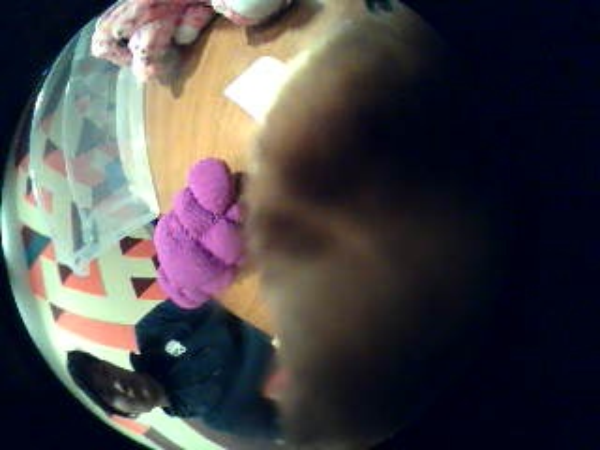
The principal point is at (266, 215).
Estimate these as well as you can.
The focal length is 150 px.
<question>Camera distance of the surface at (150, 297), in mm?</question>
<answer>905mm</answer>
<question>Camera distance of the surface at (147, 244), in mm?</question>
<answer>1248mm</answer>
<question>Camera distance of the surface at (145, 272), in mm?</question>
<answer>1042mm</answer>
